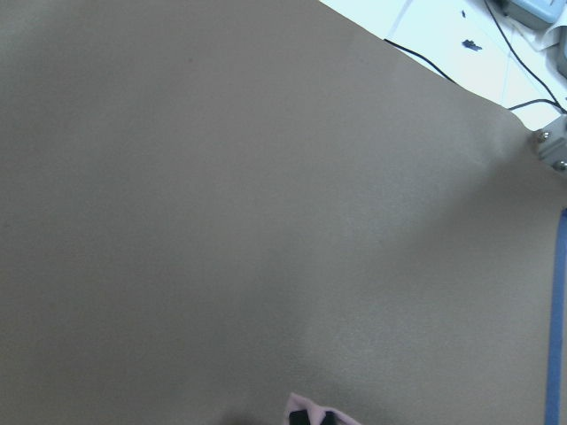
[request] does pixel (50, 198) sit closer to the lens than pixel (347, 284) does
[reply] Yes.
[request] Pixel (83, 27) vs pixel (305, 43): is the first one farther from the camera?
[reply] No.
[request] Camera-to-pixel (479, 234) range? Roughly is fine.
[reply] 267 millimetres.
